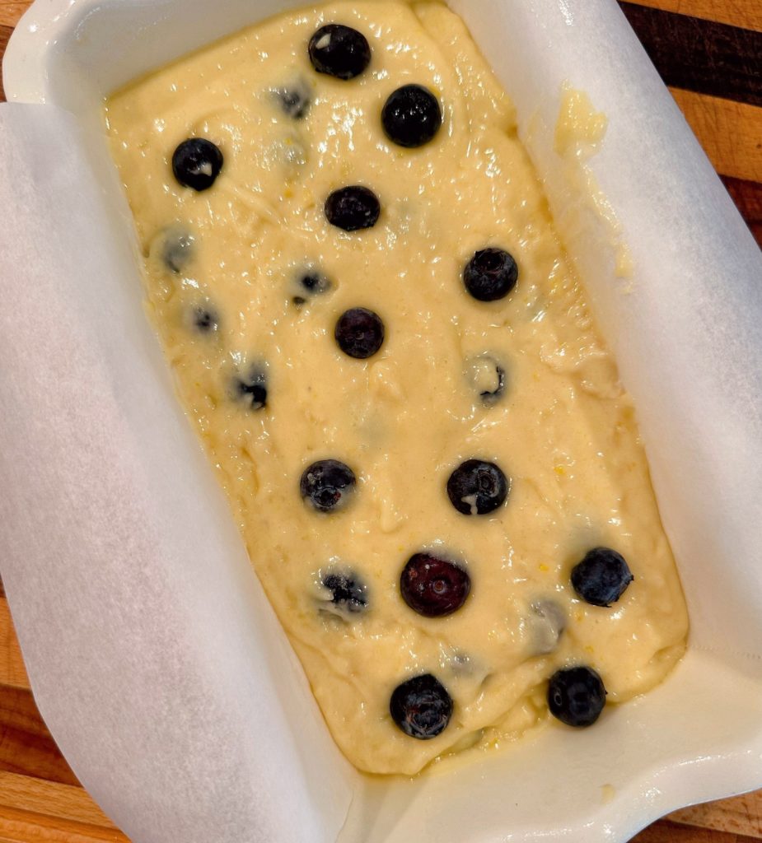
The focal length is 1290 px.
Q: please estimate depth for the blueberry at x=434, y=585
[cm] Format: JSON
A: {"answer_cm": 31.1}
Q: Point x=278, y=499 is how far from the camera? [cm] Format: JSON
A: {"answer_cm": 32.1}
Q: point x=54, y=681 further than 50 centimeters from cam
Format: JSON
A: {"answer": false}
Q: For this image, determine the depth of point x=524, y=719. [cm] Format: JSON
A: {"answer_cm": 32.2}
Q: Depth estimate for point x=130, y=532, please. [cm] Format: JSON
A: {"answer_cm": 29.4}
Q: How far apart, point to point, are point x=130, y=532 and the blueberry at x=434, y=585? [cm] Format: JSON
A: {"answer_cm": 7.3}
